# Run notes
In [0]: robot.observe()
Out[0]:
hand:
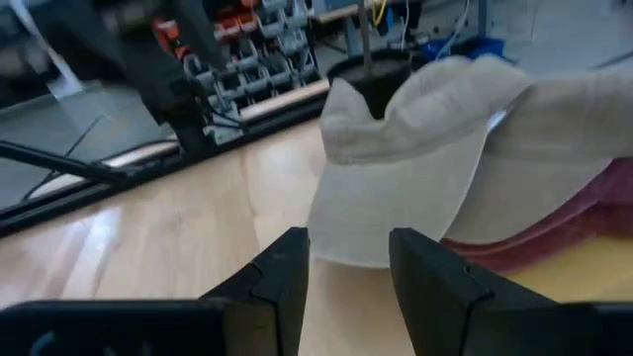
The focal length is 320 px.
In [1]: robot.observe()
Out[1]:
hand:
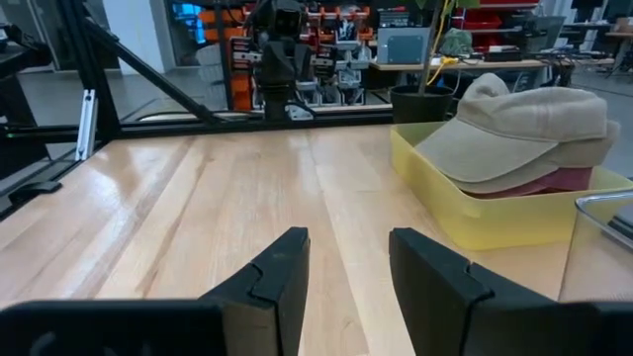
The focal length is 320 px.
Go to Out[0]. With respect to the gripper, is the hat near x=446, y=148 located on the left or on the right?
right
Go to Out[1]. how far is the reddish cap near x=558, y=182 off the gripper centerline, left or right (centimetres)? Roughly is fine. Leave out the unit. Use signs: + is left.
-27
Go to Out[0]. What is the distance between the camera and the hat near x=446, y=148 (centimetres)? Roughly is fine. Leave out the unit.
23
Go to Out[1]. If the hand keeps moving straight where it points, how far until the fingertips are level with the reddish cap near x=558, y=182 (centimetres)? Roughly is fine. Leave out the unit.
25
